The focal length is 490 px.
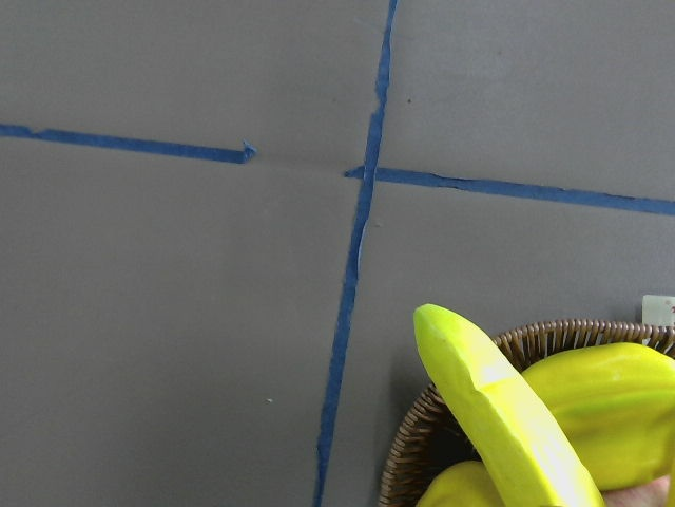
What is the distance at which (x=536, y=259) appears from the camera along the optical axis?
0.330m

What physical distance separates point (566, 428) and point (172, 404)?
0.251 metres

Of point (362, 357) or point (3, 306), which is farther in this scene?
point (3, 306)

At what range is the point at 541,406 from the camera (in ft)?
0.759

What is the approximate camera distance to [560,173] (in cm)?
33.7

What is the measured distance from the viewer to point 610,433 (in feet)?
0.796

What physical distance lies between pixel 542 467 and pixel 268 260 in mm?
215

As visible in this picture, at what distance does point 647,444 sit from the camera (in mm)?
240

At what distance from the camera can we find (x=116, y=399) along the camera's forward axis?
34.6 cm

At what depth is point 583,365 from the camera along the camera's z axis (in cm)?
26.5

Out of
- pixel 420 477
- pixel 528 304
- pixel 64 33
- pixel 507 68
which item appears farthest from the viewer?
pixel 64 33

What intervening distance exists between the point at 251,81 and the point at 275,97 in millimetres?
23

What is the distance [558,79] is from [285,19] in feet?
0.681

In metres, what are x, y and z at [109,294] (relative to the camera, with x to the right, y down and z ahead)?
(-0.169, 0.031, 0.358)

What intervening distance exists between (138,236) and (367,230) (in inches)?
6.68

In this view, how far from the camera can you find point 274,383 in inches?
13.24

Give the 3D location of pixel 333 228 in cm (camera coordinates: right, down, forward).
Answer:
(-0.4, -1.6, 34.8)

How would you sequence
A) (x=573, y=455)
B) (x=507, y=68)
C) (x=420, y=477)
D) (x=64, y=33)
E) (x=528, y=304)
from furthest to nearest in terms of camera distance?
1. (x=64, y=33)
2. (x=507, y=68)
3. (x=528, y=304)
4. (x=420, y=477)
5. (x=573, y=455)

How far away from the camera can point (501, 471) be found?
0.219 m

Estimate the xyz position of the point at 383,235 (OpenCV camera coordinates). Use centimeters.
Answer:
(3.1, -1.2, 34.3)

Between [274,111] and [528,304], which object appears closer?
[528,304]

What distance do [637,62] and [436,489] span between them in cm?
31.6

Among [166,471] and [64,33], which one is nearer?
[166,471]
